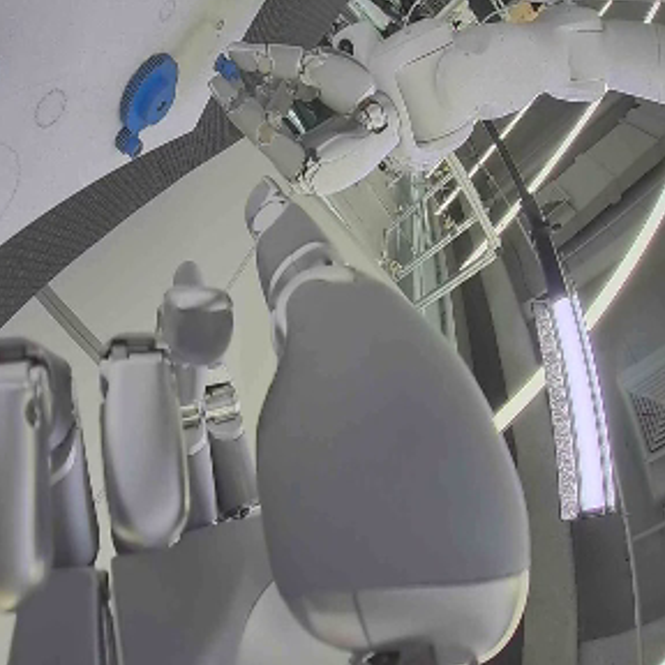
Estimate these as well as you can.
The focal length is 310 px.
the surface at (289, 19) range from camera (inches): 14.8
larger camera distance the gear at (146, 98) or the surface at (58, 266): surface at (58, 266)
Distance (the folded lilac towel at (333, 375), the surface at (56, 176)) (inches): Not visible
